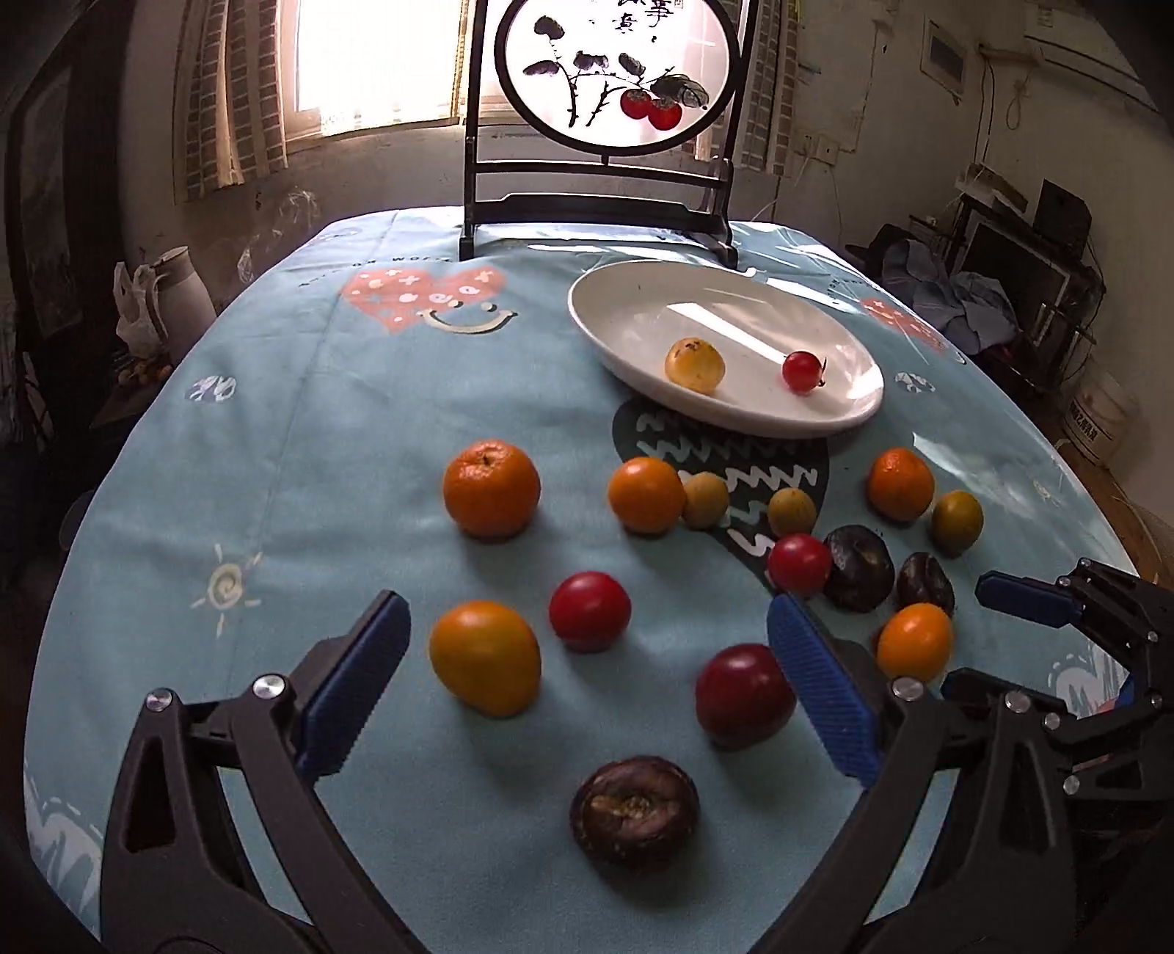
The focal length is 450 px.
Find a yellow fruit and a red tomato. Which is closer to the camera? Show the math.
Yellow fruit: pixel (694, 362), depth ~ 26.7 cm
Red tomato: pixel (588, 610), depth ~ 15.7 cm
Compare the depths: 15.7 < 26.7
Answer: red tomato
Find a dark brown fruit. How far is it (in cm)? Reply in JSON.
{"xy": [634, 809], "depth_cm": 10.8}
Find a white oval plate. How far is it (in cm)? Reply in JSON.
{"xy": [646, 309], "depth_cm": 38.2}
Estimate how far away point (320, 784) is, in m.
0.110
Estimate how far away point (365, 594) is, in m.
0.172
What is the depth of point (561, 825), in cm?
11.6
